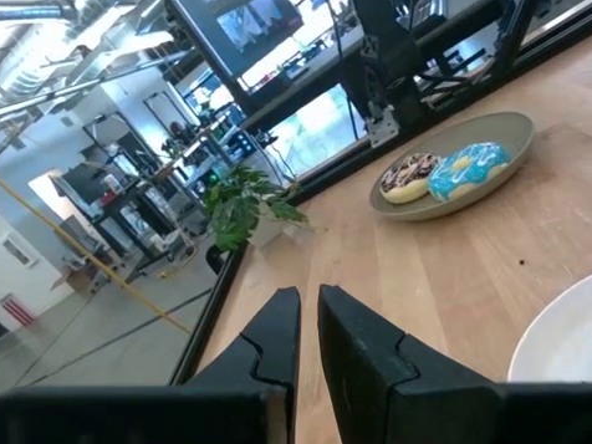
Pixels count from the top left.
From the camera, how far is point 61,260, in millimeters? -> approximately 4200 millimeters
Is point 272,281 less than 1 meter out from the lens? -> yes
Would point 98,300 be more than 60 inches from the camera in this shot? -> yes
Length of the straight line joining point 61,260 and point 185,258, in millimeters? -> approximately 1668 millimeters
